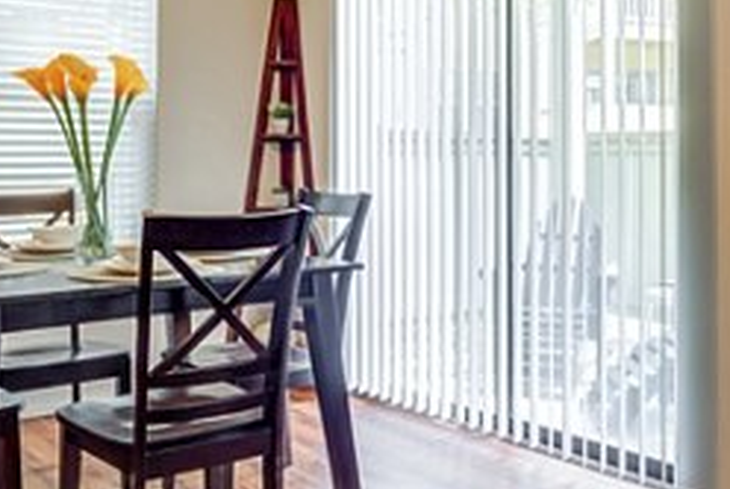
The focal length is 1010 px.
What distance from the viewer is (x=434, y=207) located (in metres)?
4.12

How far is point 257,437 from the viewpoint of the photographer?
255 centimetres

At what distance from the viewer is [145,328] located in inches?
92.0

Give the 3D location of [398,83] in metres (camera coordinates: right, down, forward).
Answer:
(0.15, -0.69, 4.27)

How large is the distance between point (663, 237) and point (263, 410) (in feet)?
4.61

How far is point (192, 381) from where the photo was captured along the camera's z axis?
2441 millimetres

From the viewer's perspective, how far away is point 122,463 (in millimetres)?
2421

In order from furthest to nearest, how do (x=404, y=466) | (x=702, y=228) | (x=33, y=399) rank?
(x=33, y=399)
(x=404, y=466)
(x=702, y=228)

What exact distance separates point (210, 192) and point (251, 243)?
100 inches

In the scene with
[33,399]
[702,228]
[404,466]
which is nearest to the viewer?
[702,228]

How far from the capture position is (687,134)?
3.05 meters

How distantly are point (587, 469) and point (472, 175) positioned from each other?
119 cm

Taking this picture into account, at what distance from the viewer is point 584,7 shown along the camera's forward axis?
337 cm

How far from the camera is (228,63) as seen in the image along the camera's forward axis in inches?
192

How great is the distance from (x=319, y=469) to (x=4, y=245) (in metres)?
1.29

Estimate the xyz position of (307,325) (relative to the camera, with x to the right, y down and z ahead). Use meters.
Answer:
(-0.16, 0.23, 2.91)

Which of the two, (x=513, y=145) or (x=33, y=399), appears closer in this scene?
(x=513, y=145)

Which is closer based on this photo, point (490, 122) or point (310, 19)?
point (490, 122)

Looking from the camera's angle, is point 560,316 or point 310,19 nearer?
point 560,316

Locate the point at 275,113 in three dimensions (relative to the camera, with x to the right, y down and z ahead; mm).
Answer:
(-401, -603, 4630)

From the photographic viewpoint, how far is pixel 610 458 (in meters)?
3.40

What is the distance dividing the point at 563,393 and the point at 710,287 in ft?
2.46

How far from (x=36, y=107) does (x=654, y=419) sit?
285 centimetres
